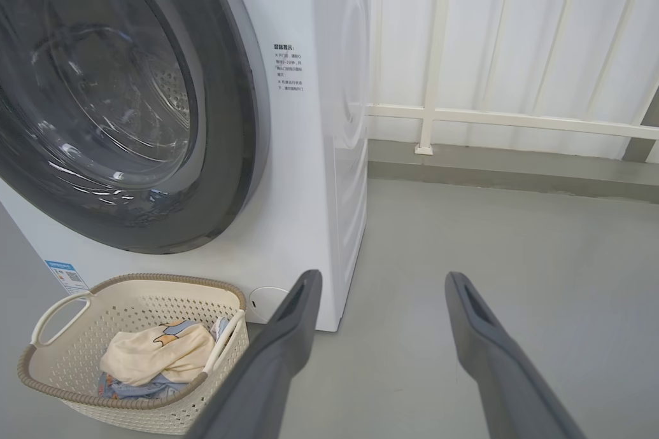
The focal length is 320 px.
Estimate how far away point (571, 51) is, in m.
1.008
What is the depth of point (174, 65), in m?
0.384
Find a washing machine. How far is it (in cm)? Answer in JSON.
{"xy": [165, 112], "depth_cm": 42.9}
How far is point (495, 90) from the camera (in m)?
1.118
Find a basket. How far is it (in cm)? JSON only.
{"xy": [137, 301], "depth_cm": 55.0}
